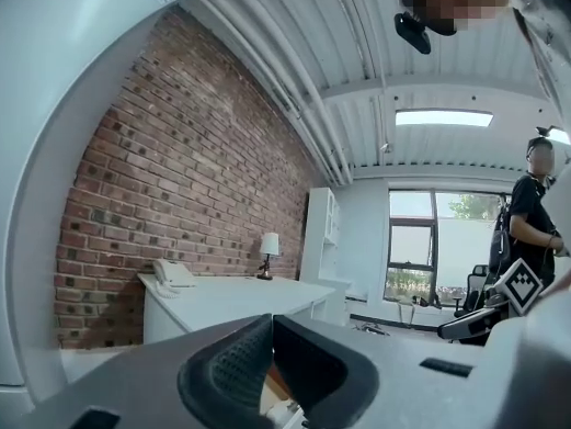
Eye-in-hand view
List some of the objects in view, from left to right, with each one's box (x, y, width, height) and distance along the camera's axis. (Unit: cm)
1. white cabinet: [139, 275, 205, 70]; 58.0 cm
2. table lamp: [258, 233, 21, 47]; 129.7 cm
3. white cabinet: [300, 188, 52, 137]; 189.6 cm

